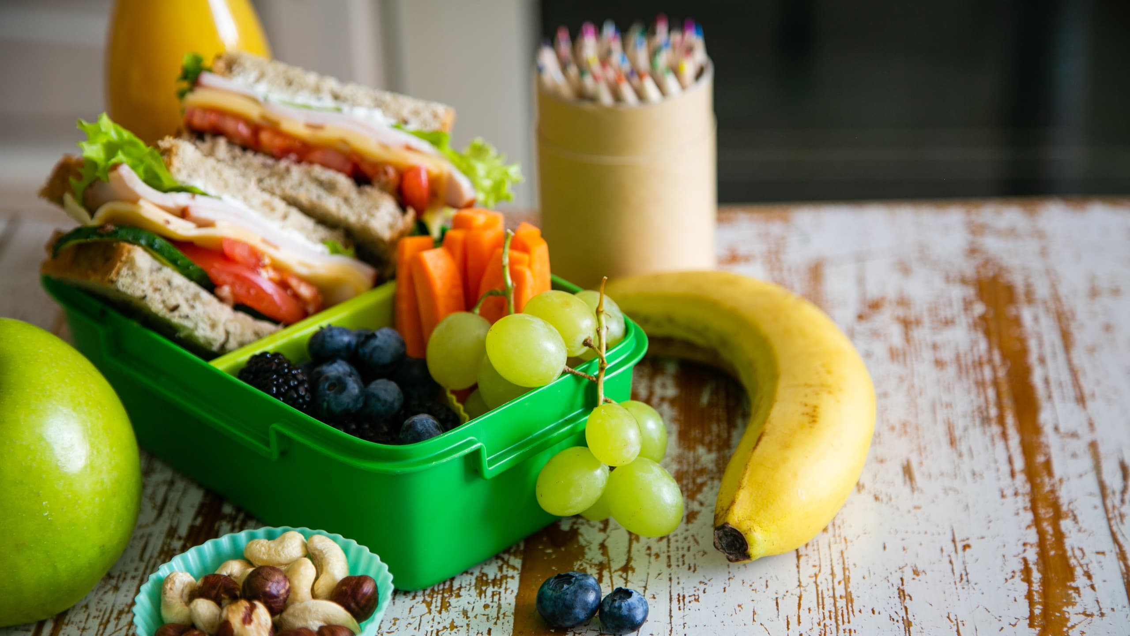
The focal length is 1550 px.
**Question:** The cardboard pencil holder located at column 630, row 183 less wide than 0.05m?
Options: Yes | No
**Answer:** No

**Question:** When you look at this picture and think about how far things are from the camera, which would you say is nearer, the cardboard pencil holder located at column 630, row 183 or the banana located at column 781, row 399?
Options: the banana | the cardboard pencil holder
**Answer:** the banana

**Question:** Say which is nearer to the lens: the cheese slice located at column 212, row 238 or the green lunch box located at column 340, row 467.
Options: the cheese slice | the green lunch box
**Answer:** the green lunch box

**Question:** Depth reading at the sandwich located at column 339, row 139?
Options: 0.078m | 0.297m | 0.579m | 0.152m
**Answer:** 0.579m

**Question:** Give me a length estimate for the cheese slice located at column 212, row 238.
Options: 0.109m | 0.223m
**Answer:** 0.109m

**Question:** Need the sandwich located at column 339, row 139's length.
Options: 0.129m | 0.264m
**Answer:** 0.129m

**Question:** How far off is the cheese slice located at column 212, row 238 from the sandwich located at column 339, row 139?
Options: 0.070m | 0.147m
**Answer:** 0.070m

